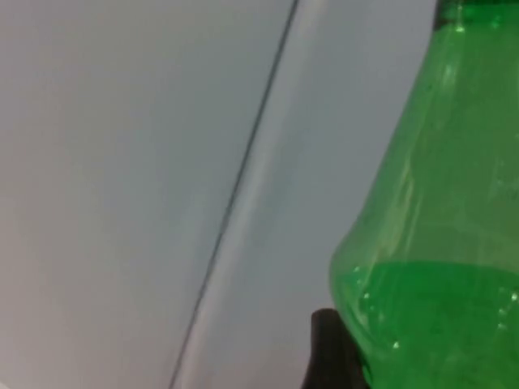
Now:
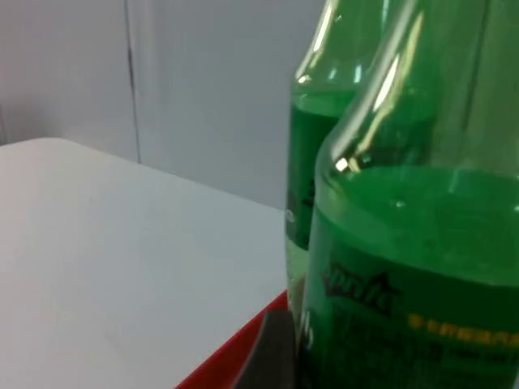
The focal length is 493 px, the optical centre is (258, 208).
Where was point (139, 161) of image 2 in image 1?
out of view
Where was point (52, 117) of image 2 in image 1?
out of view
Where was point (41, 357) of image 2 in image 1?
out of view
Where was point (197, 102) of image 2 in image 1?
out of view
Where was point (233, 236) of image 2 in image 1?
out of view
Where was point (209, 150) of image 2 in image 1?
out of view
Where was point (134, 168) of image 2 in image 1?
out of view
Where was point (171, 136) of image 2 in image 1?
out of view
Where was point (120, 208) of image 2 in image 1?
out of view
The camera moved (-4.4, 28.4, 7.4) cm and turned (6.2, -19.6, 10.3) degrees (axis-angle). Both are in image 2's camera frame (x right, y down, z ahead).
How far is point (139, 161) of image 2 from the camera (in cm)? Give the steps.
Same point in image 1: out of view, so can't triangulate
Depth ~ 63.5 cm
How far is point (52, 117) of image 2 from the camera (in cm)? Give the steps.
Same point in image 1: out of view, so can't triangulate
Depth ~ 74.4 cm
